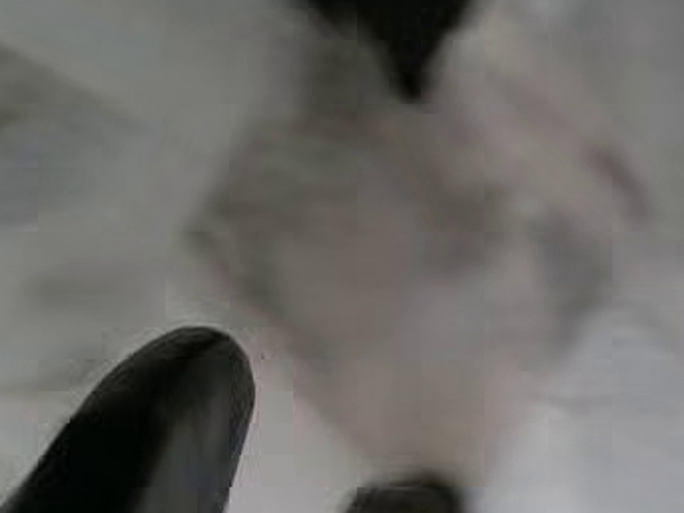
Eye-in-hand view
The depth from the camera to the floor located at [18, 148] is 0.803 meters.
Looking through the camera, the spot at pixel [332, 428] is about 0.604 meters away.
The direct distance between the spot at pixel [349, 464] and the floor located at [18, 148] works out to 0.462 meters.
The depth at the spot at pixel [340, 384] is 0.604 meters.
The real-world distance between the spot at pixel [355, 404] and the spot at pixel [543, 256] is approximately 0.175 meters.
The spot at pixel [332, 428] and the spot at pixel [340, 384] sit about 0.034 meters from each other.
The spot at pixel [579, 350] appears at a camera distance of 0.564 meters.
